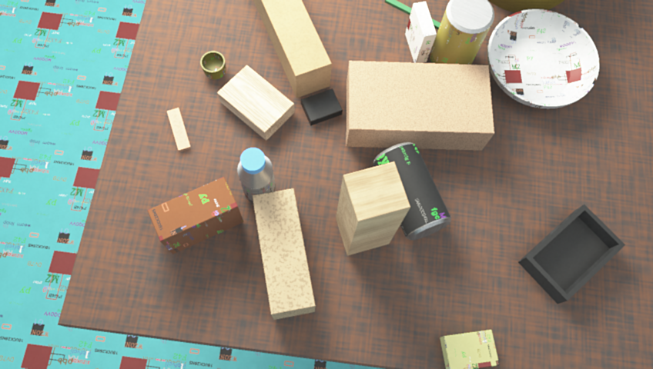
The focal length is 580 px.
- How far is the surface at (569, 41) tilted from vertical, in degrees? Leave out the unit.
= 46
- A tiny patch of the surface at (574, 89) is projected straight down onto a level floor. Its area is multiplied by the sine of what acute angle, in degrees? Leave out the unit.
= 48
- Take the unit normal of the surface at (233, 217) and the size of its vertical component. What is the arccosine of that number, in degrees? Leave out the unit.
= 90
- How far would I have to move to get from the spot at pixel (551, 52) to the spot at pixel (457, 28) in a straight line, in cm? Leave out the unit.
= 21
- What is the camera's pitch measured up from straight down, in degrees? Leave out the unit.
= 19
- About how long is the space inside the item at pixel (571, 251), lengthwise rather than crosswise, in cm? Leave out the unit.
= 11
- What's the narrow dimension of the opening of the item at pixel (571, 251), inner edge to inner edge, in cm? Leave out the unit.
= 6
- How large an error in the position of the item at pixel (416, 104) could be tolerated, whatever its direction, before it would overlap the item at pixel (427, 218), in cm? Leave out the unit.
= 1
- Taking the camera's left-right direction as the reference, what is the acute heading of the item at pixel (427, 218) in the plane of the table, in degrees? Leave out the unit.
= 68
